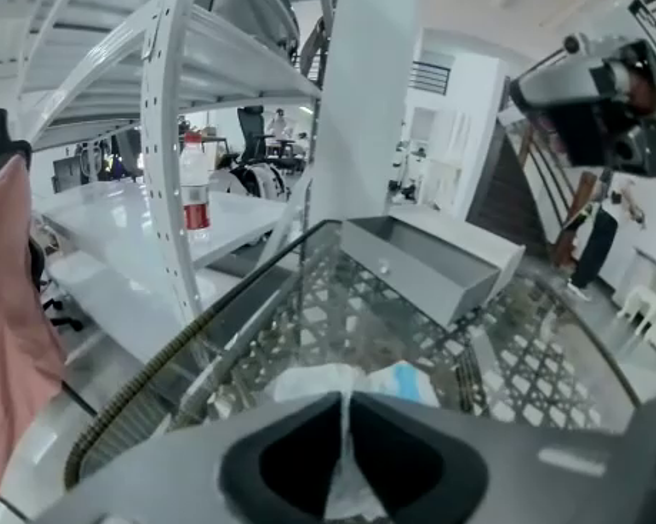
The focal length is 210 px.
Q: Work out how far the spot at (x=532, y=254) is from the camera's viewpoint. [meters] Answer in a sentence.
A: The range from the camera to the spot at (x=532, y=254) is 2.023 meters.
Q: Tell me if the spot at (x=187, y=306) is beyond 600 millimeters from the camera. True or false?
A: False
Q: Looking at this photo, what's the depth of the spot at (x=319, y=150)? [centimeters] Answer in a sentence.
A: From where the picture was taken, the spot at (x=319, y=150) is about 53.8 centimeters away.
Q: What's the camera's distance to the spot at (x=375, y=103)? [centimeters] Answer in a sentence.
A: From where the picture was taken, the spot at (x=375, y=103) is about 49.9 centimeters away.
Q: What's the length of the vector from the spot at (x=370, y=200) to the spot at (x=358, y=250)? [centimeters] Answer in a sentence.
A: From the spot at (x=370, y=200) to the spot at (x=358, y=250) it is 26.3 centimeters.
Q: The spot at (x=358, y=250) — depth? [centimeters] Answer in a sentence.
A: The spot at (x=358, y=250) appears at a camera distance of 36.9 centimeters.
